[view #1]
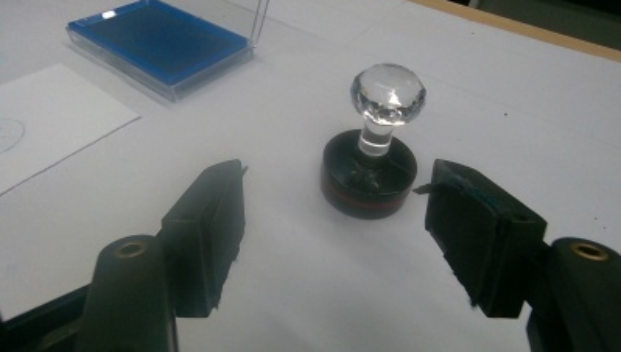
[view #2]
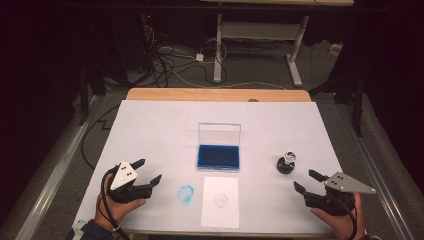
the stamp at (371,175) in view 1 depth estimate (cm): 18.0
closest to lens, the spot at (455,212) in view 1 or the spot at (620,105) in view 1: spot at (455,212) in view 1
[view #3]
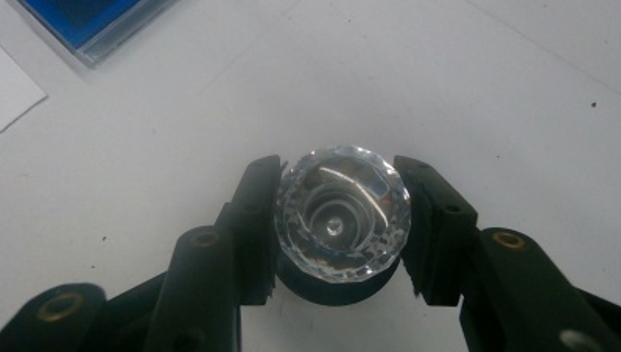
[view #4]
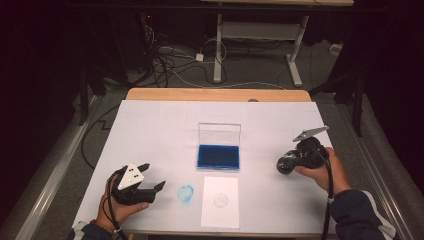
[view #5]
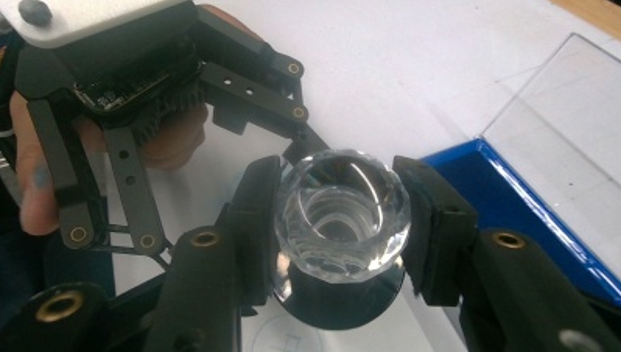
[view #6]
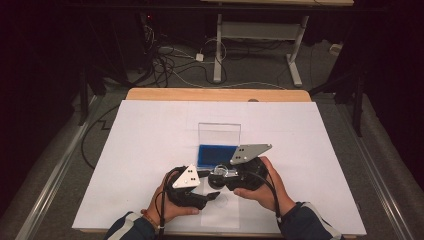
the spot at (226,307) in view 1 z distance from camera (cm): 15.1
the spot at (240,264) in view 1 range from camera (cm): 16.6
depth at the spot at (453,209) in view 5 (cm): 7.6
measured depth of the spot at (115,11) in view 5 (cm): 8.0
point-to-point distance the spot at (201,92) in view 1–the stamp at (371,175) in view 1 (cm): 15.2
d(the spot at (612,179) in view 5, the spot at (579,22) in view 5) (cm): 21.7
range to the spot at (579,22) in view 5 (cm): 36.3
